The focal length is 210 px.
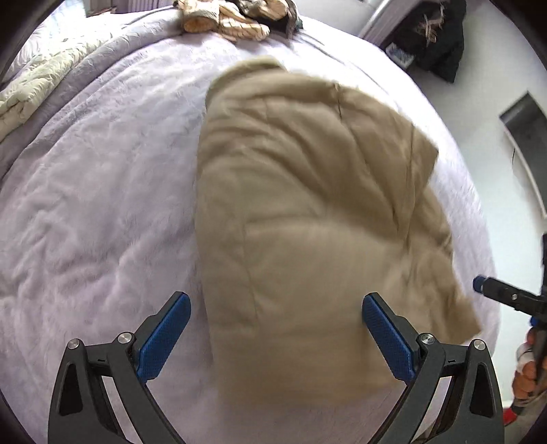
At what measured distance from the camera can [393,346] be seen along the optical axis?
0.249 ft

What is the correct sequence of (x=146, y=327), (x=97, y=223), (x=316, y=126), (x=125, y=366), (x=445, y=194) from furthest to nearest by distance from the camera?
1. (x=445, y=194)
2. (x=97, y=223)
3. (x=316, y=126)
4. (x=146, y=327)
5. (x=125, y=366)

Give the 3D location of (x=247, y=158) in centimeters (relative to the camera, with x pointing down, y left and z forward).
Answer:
(-4.6, 1.8, 12.3)

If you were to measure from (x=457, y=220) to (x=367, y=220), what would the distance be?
52.8cm

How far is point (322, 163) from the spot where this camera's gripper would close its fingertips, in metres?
0.09

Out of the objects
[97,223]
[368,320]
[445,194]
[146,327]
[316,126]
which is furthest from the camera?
[445,194]

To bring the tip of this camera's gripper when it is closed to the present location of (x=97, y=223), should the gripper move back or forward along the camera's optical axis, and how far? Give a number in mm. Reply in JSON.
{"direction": "forward", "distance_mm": 33}

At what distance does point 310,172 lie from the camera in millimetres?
134

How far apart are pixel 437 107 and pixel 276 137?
77.50 inches

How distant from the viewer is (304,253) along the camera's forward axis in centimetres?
11.7

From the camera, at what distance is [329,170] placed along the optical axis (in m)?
0.14

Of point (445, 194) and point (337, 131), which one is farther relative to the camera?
point (445, 194)

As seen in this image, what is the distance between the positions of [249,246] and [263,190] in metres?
0.03

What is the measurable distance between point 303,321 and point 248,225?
0.209ft

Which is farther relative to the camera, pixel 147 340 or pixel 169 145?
pixel 169 145

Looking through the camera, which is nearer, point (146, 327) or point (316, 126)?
point (146, 327)

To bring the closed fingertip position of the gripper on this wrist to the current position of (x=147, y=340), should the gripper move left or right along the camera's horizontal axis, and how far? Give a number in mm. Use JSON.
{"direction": "left", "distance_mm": 52}

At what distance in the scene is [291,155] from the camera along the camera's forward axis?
0.13 metres

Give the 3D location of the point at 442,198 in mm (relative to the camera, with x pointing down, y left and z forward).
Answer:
(-96, -442, 431)

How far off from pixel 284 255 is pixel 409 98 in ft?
3.04

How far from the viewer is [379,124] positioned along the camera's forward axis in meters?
0.14

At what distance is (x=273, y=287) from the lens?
0.11 metres

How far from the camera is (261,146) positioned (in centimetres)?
12.5

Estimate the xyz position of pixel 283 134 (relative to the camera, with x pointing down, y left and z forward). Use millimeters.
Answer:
(-67, -5, 131)

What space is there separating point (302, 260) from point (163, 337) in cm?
8.3

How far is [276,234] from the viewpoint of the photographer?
117mm

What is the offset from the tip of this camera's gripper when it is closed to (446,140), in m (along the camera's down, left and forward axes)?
(-0.415, -0.691, 0.457)
